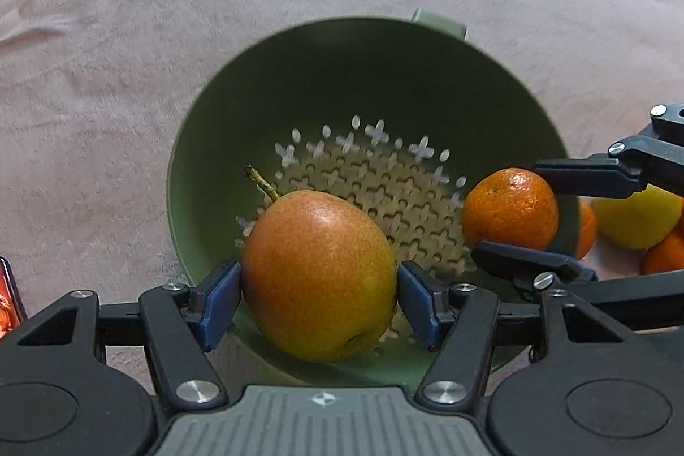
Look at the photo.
teleop here, will the pear fit between the pads at 10 centimetres open? Reply YES or NO. YES
For this photo, is the green colander or the pear closer to the camera? the pear
What's the length of the vector from the pear at (317, 271) to the green colander at (219, 124), in cm? 11.5 centimetres
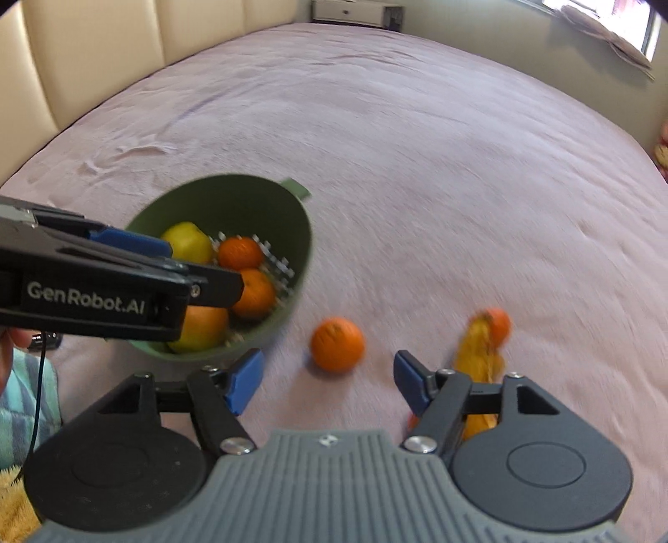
For this photo, is the banana or the green colander bowl closer to the camera? the banana
What's the length of the vector from the banana at (479, 351) to the green colander bowl at (301, 233), in cm? 18.5 centimetres
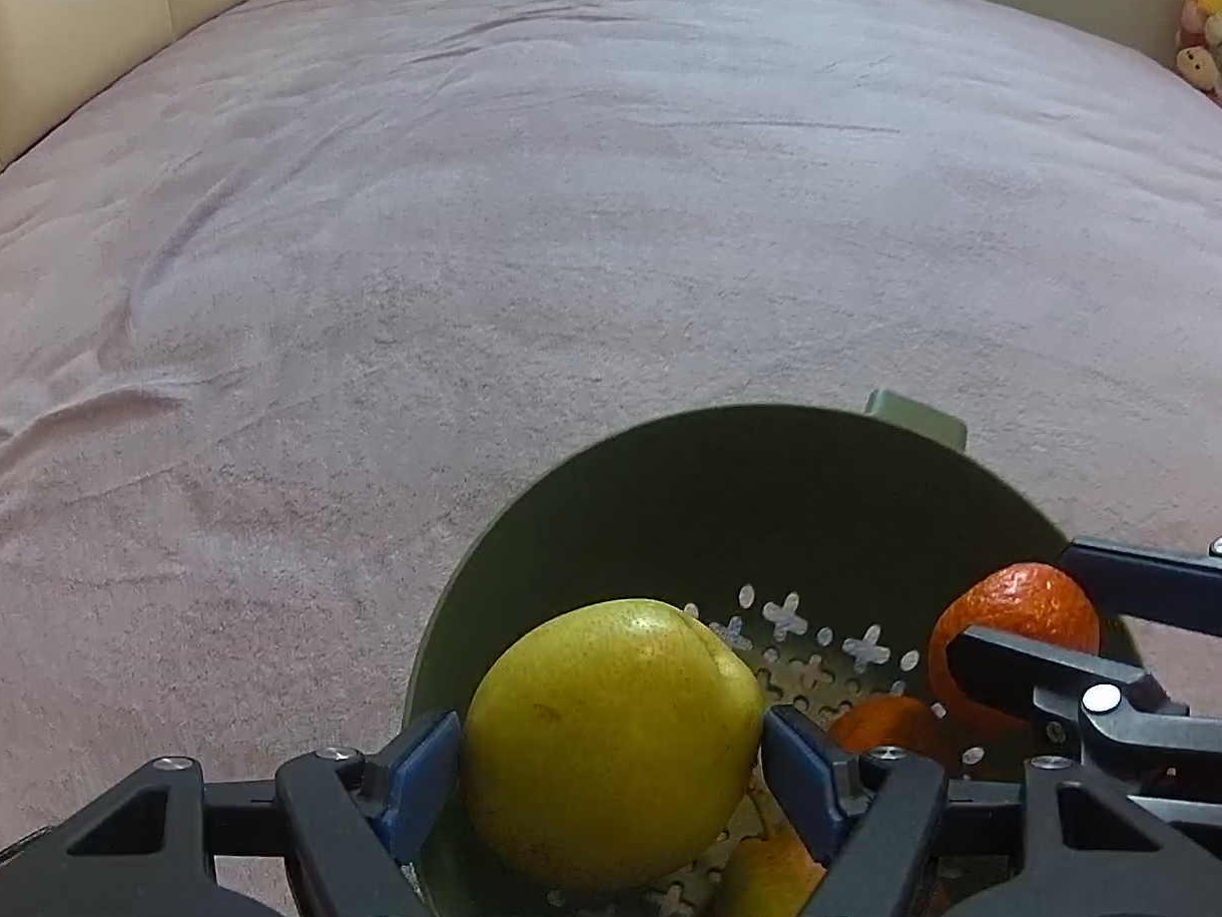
For this photo, is the yellow apple or the green colander closer to the camera? the yellow apple
What's the length of the vector from the green colander at (712, 495) to the yellow apple at (609, 746), in cm? 11.7 centimetres
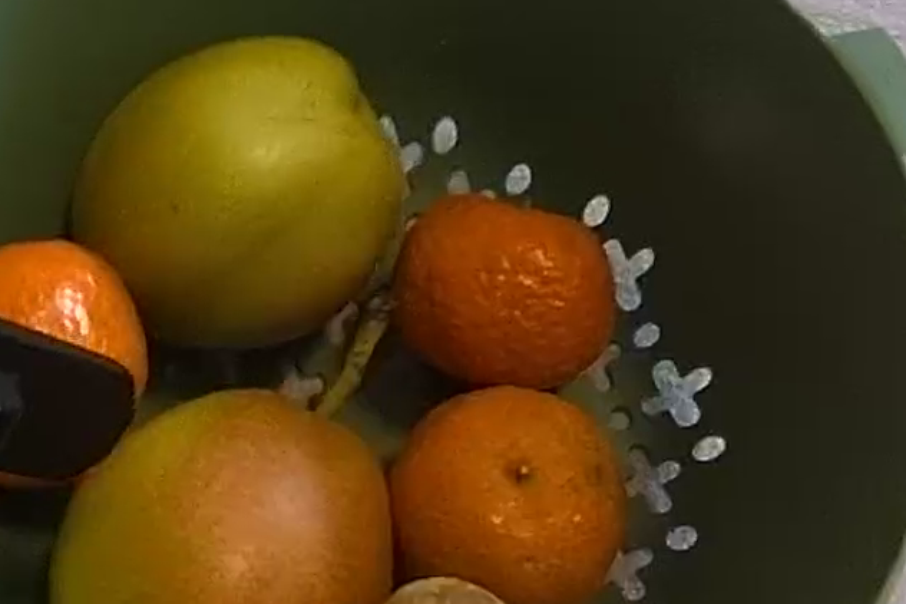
What's the length of the vector from the red-blushed pear at (222, 527) to the yellow-green apple at (238, 190), in cm? 6.4 centimetres
